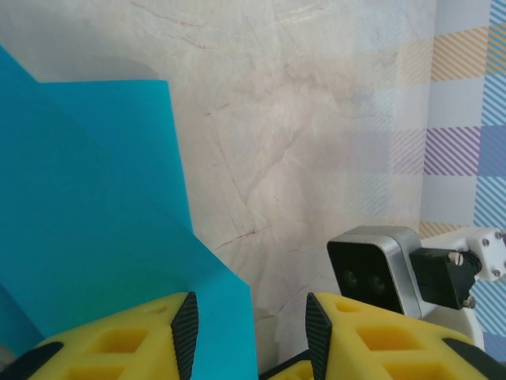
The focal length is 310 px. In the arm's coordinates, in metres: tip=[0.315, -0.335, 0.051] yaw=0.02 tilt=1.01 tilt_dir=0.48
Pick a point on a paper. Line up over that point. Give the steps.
Paper: at (95, 214)
Spot straight below the gripper: (194, 291)
Gap right in the picture ≈ -0.033 m
Gap up in the picture ≈ 0.032 m
Picture right, in the arm's axes = (cos(yaw), sin(yaw)) = (cos(0.02), sin(0.02)) = (1.000, 0.020)
Picture up, in the arm's axes = (-sin(yaw), cos(yaw)) = (-0.020, 1.000)
Move = gap right × picture right + gap up × picture up = -0.033 × (1.000, 0.020) + 0.032 × (-0.020, 1.000) = (-0.034, 0.031) m
Target = tip + move = (0.315, -0.335) + (-0.034, 0.031) = (0.281, -0.304) m
Distance to move = √((-0.034)² + 0.031²) = 0.046 m
Lined up to begin with (within 0.02 m)? 0.046 ≥ 0.02, so no
